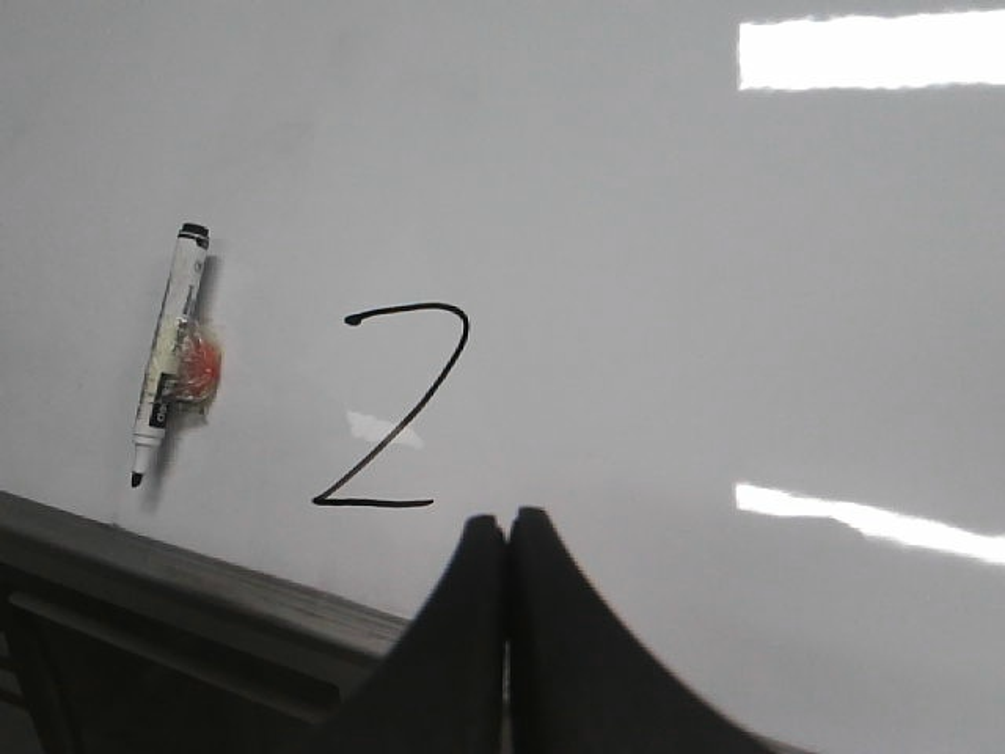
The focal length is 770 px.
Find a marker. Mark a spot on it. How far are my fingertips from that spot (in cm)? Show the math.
Where the fingertips would meet: at (513, 569), depth ≈ 11.7 cm
Marker: at (193, 236), depth ≈ 40.3 cm
Ahead = object depth − fingertip depth = 40.3 − 11.7 = 28.6 cm
Right of the fingertips ≈ -16.5 cm
Down from the fingertips ≈ -9.7 cm
Total distance = √(ahead² + right² + down²) = √(28.6² + (-16.5)² + (-9.7)²) = 34.4 cm
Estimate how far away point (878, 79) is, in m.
0.322
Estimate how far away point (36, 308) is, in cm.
47.5
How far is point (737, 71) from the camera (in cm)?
34.4
